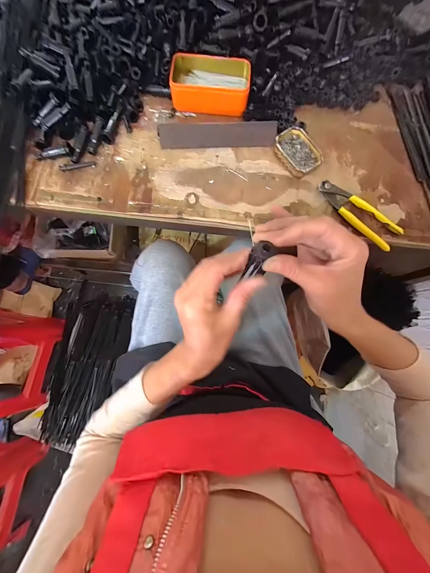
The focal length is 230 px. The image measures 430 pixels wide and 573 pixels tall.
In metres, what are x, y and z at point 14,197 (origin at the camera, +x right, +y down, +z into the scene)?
(-0.356, -0.158, 0.406)

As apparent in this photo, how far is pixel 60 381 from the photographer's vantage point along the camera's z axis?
3.159 ft

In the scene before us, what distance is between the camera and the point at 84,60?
1.319ft

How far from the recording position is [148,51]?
1.381 ft

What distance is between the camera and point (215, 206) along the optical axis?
16.41 inches

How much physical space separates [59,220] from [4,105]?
59.2cm

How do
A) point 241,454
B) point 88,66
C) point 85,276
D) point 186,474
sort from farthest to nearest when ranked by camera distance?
1. point 85,276
2. point 88,66
3. point 241,454
4. point 186,474

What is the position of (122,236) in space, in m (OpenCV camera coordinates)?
(-0.437, -0.235, 1.076)

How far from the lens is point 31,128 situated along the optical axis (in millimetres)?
412

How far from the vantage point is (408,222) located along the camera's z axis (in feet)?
1.333

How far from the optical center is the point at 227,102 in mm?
434

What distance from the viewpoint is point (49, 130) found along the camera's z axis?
1.361 ft

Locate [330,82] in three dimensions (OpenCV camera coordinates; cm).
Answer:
(22.1, -38.9, 43.7)

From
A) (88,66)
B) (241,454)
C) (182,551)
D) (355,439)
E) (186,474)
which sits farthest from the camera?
(355,439)

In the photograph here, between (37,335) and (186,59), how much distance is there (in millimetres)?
1051

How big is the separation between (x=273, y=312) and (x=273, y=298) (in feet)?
0.094

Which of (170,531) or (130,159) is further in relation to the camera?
(130,159)

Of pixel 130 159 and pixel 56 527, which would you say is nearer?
pixel 56 527

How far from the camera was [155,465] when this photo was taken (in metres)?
0.226

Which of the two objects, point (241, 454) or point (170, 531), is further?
point (241, 454)

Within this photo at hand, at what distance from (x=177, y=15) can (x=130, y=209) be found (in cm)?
35.1

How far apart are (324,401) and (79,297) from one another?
123.5 centimetres

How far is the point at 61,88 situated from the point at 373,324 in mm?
609
